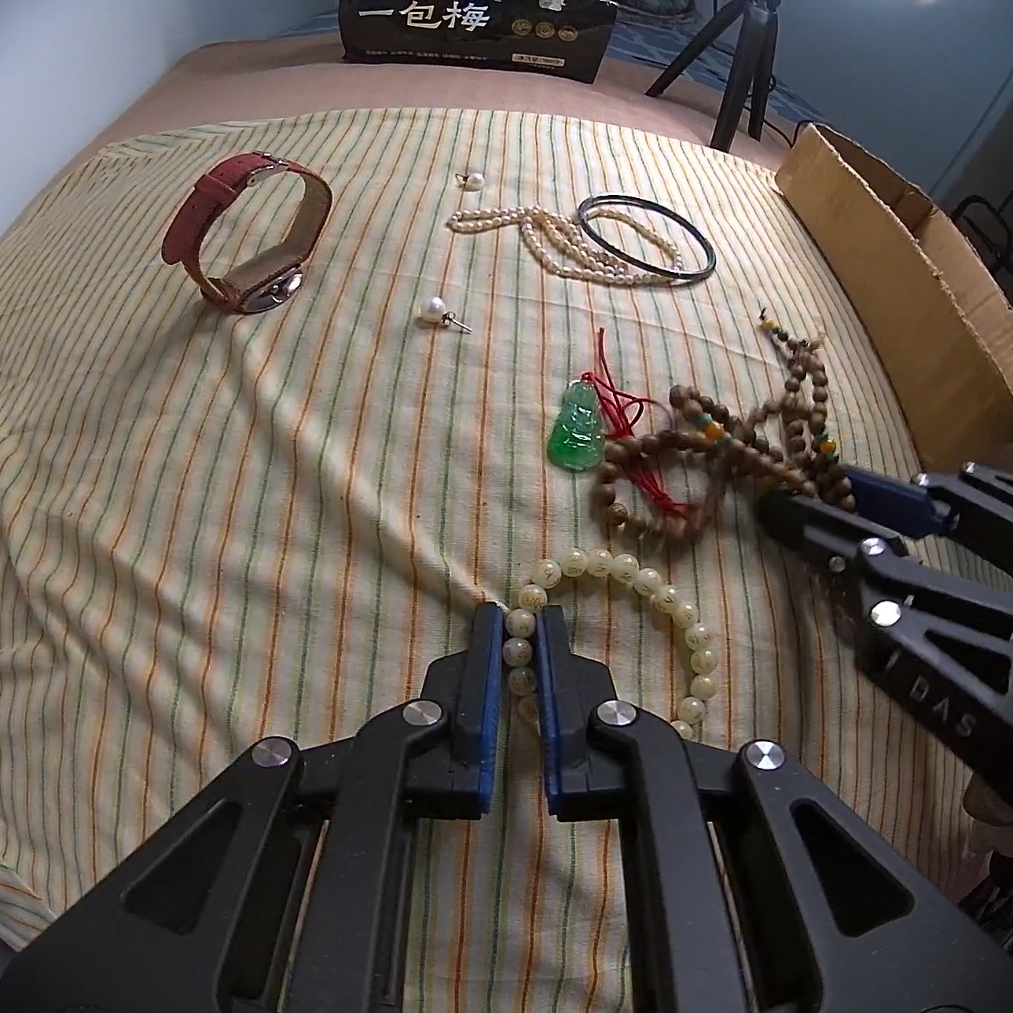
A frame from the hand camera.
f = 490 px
Q: Which way would a fan aimed from the green jade pendant at the red-strap watch push the air, right or left as seen by the camera? Answer in JSON.
A: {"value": "left"}
Q: A case fits the red-strap watch snugly. Would there be room to spare if the green jade pendant were put in it instead? Answer in JSON.
A: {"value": "yes"}
Q: If you convert top-origin pixel y to y-up coordinates using y' = height - y, which has the smaller y', the red-strap watch or the green jade pendant? Answer in JSON.
A: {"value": "the green jade pendant"}
Q: If you widened the canvas to add room next to the red-strap watch on the side away from the green jade pendant, which edge would you extend, right or left? Answer in JSON.
A: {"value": "left"}
Q: At the same range, which of the red-strap watch or the green jade pendant would return fewer points to a depth camera? Answer in JSON.
A: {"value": "the green jade pendant"}
